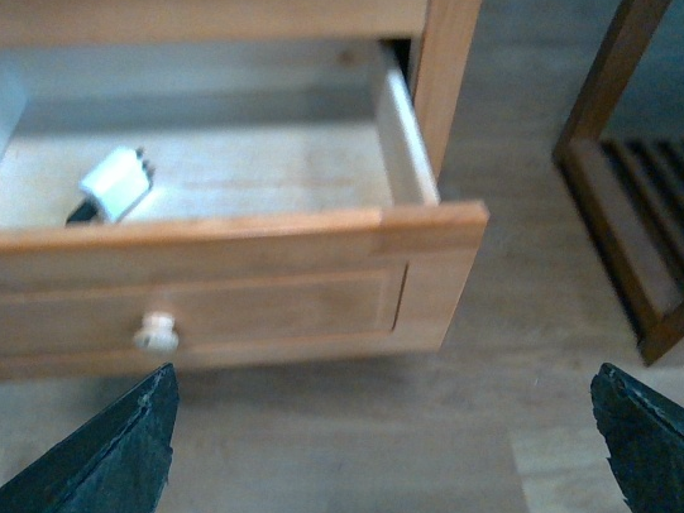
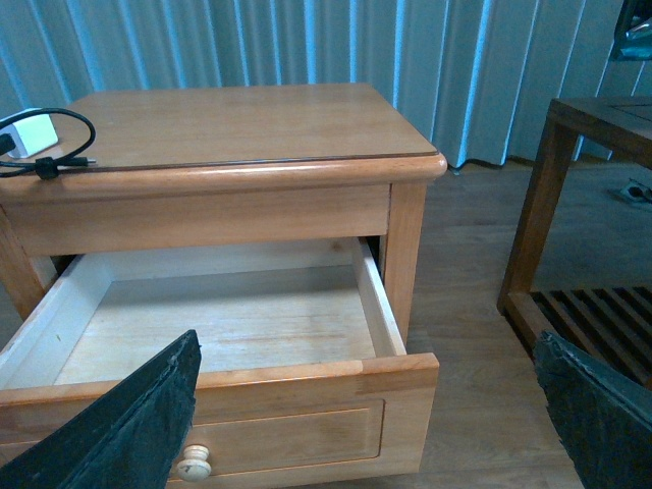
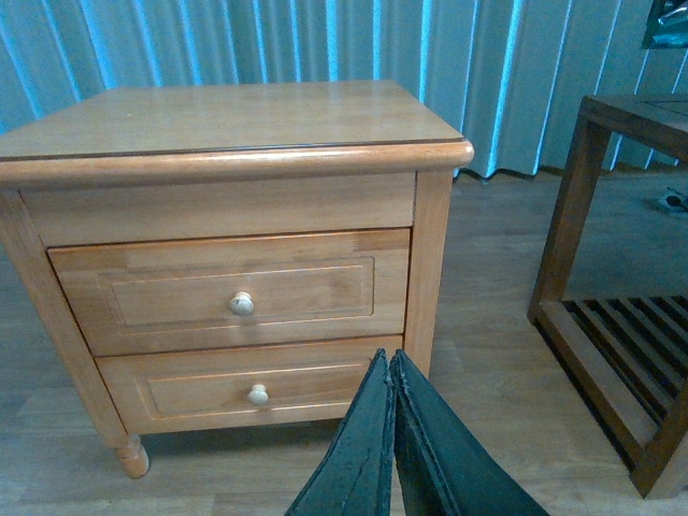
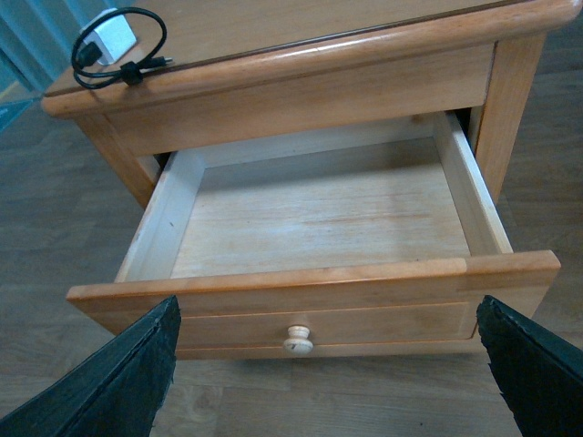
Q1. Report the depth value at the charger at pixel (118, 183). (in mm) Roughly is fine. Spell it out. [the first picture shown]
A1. Three hundred eighty-seven millimetres

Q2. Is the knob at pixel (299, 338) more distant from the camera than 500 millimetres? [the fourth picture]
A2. No

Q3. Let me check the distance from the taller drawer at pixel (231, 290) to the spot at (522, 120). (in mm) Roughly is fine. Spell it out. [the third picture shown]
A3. One thousand four hundred fifty-six millimetres

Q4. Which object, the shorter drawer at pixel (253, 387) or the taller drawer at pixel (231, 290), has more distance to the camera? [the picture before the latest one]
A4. The shorter drawer

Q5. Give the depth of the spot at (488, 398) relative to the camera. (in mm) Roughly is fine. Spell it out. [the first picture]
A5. Six hundred twenty-one millimetres

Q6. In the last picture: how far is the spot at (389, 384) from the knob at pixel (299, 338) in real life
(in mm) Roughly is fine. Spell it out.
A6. Three hundred fifty-one millimetres

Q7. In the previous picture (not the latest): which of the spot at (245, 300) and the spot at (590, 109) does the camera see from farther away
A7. The spot at (590, 109)

